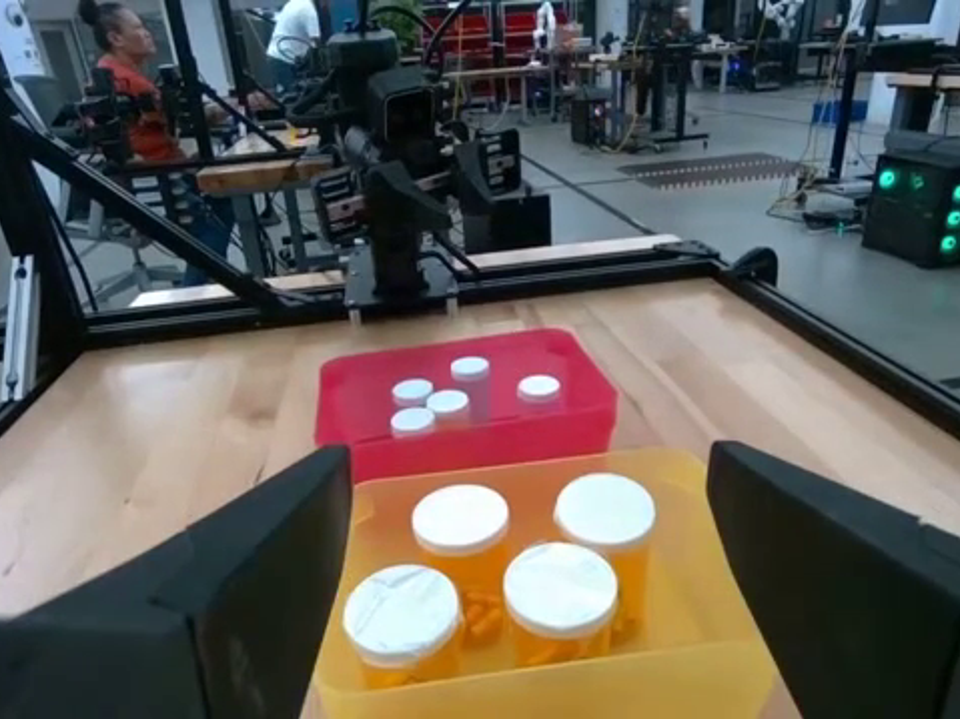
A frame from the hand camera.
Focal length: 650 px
Is the round white cap at pixel (463, 511) beyond where the jaws end up after a 300 millimetres advance along their pointing direction? Reply YES or NO.
NO
Checking alignment with the round white cap at pixel (463, 511): does the arm go left or right?
left
